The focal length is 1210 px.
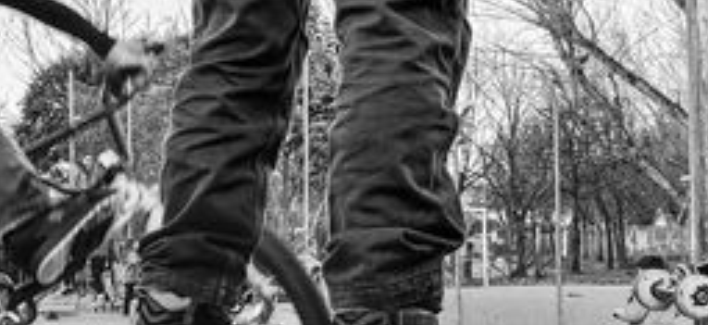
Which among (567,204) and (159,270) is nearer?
(159,270)

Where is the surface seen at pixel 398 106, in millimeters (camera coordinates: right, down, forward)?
(47, -61, 1342)

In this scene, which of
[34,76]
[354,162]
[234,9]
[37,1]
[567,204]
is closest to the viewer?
[354,162]

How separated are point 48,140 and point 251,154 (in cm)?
247

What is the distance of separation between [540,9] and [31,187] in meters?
12.4

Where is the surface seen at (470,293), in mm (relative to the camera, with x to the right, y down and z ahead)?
(1784, 2027, 19120)

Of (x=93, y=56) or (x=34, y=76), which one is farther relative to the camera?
(x=34, y=76)

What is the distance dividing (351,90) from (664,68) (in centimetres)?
1730

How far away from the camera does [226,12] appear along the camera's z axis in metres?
1.64

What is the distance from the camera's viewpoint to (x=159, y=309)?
1.51 m

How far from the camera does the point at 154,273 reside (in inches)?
60.0

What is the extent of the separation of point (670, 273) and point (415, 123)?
0.67 meters

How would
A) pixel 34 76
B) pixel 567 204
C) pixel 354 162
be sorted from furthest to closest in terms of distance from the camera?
pixel 567 204 → pixel 34 76 → pixel 354 162

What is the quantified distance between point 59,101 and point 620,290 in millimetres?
16785

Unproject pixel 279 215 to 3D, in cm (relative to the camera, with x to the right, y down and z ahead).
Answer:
(-115, 80, 1846)

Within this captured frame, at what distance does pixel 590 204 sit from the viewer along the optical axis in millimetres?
43690

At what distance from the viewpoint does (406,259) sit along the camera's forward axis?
1.32 m

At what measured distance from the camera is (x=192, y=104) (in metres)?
1.63

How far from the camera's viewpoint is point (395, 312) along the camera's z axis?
130cm

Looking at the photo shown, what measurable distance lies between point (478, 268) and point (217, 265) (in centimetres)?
3396

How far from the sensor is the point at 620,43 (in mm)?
17495

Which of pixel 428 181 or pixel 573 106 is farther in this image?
pixel 573 106

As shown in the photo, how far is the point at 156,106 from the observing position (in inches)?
1280
